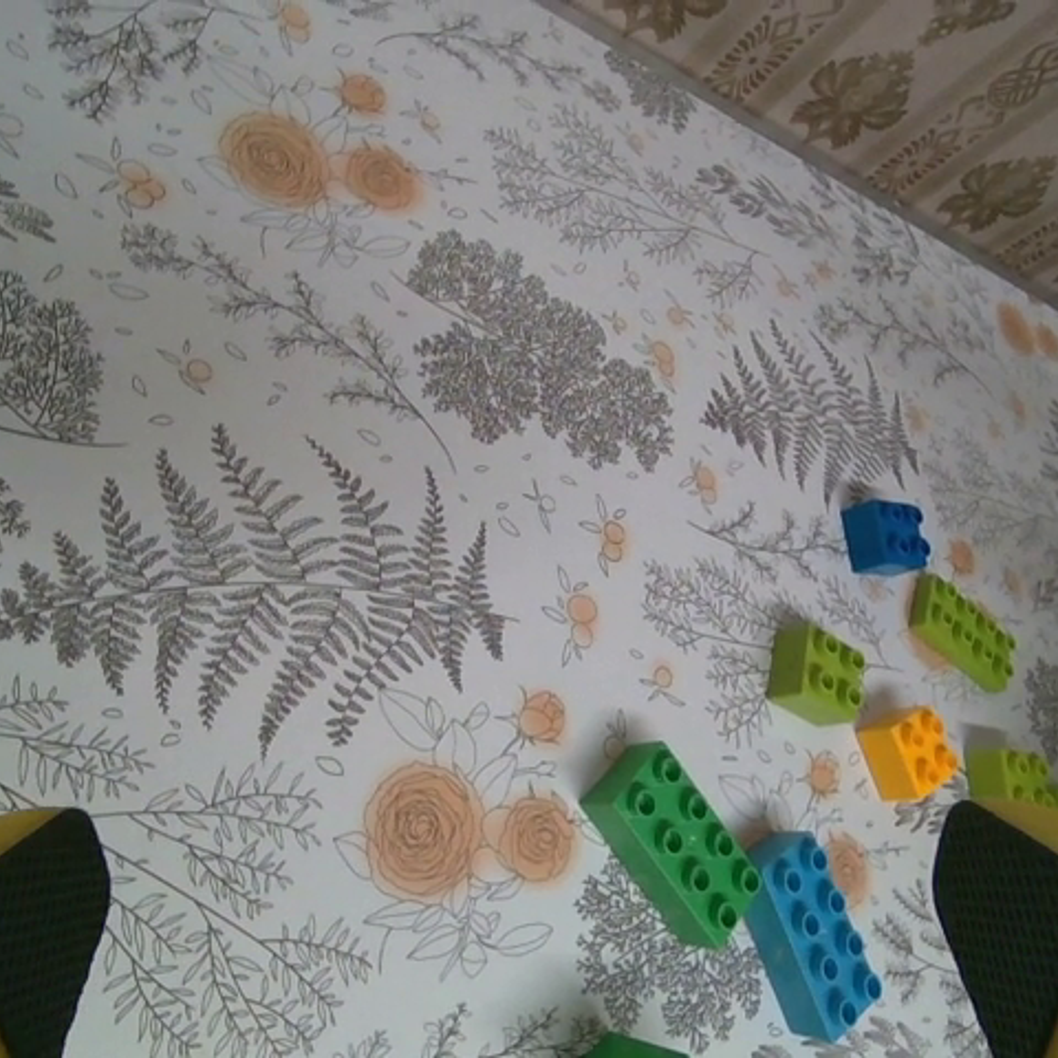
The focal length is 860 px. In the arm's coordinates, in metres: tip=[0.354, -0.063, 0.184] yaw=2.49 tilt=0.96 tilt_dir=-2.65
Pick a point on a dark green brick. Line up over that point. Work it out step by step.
Dark green brick: pixel (671, 838)
Going straight down, the gripper lands at: (192, 868)
Error right in the picture ~ 0.150 m
Error up in the picture ~ 0.009 m
Picture right, in the arm's axes = (cos(yaw), sin(yaw)) = (cos(2.49), sin(2.49)) = (-0.795, 0.606)
Picture up, in the arm's axes = (-sin(yaw), cos(yaw)) = (-0.606, -0.795)
Move = error right * picture right + error up * picture up = 0.150 * (-0.795, 0.606) + 0.009 * (-0.606, -0.795) = (-0.125, 0.084) m
Target = tip + move = (0.354, -0.063) + (-0.125, 0.084) = (0.229, 0.021) m
Length of the move = sqrt((-0.125)**2 + 0.084**2) = 0.151 m
Lined up to begin with (within 0.02 m)? 0.151 >= 0.02, so no
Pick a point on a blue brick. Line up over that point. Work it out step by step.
Blue brick: pixel (810, 931)
Going straight down, the gripper lands at: (192, 868)
Error right in the picture ~ 0.212 m
Error up in the picture ~ -0.022 m
Picture right, in the arm's axes = (cos(yaw), sin(yaw)) = (cos(2.49), sin(2.49)) = (-0.795, 0.606)
Picture up, in the arm's axes = (-sin(yaw), cos(yaw)) = (-0.606, -0.795)
Move = error right * picture right + error up * picture up = 0.212 * (-0.795, 0.606) + (-0.022) * (-0.606, -0.795) = (-0.155, 0.146) m
Target = tip + move = (0.354, -0.063) + (-0.155, 0.146) = (0.199, 0.083) m
Length of the move = sqrt((-0.155)**2 + 0.146**2) = 0.213 m
Lined up to begin with (within 0.02 m)? 0.213 >= 0.02, so no
